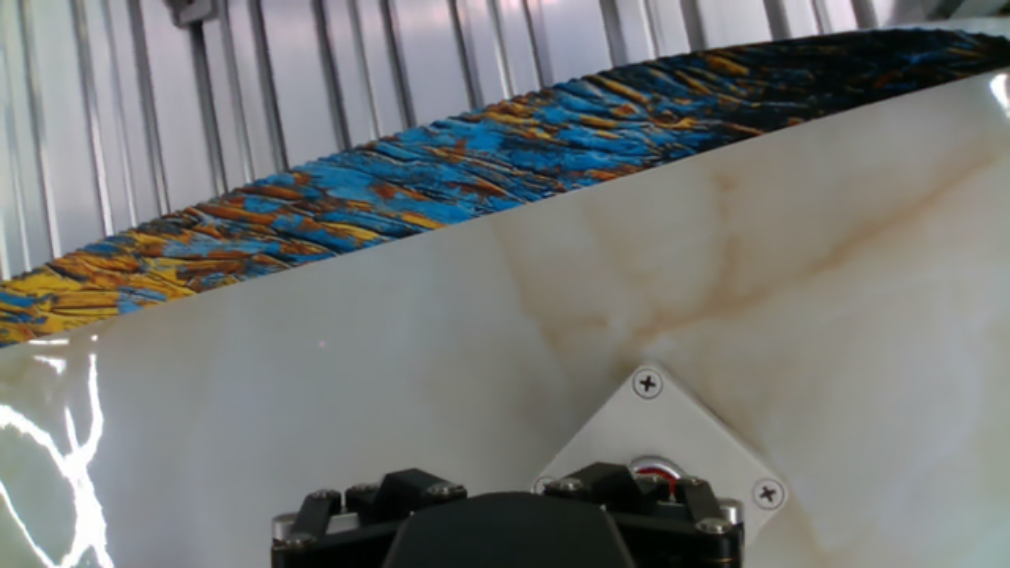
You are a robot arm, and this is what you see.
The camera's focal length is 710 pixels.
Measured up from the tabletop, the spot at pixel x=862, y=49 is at 1.0 inches.
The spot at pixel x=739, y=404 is 0.0 inches above the tabletop.
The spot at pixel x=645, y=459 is 3.4 inches above the tabletop.
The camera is 14.8 inches above the tabletop.
